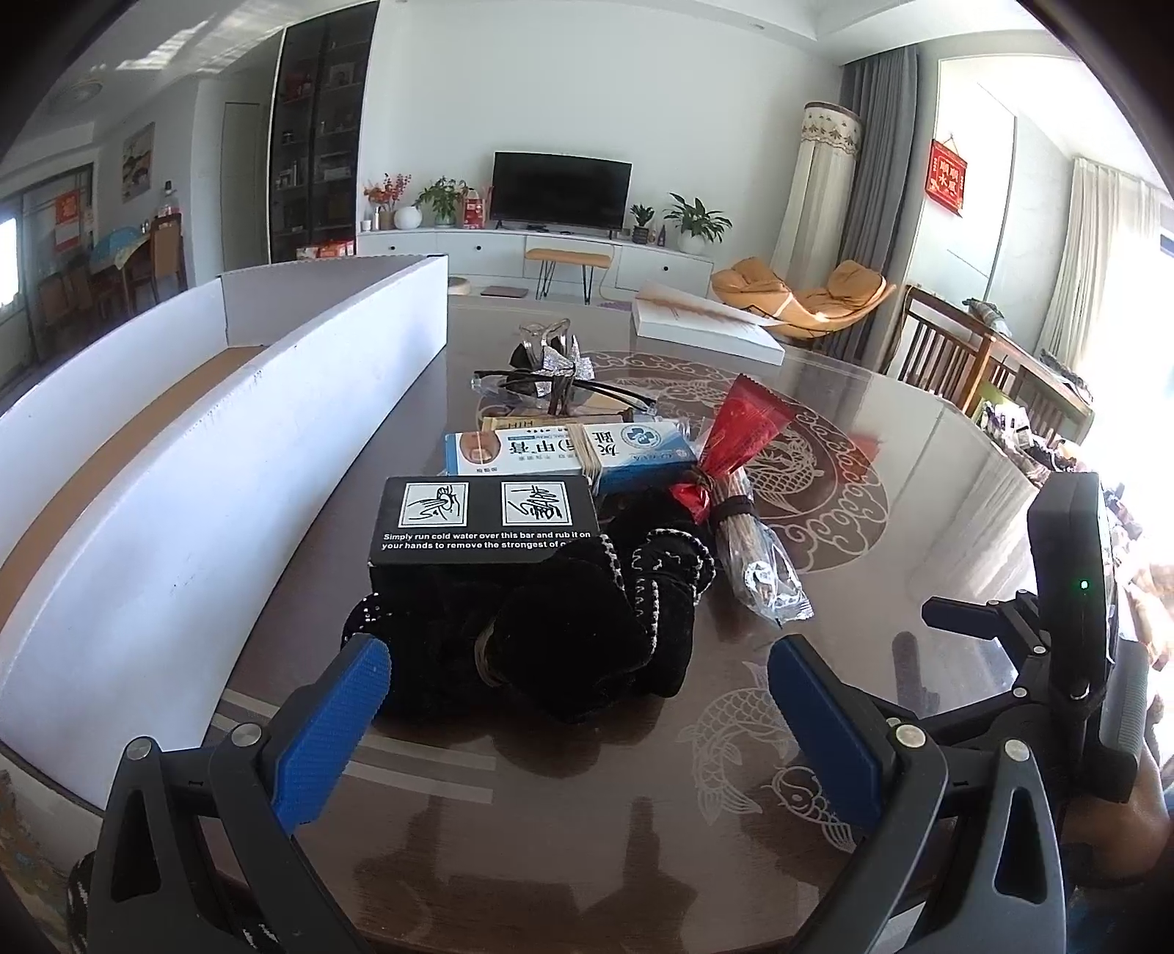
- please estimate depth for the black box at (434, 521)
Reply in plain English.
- Seen from the camera, the black box at (434, 521) lies at a depth of 0.19 m.
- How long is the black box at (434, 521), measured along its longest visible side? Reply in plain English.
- The length of the black box at (434, 521) is about 0.10 m.
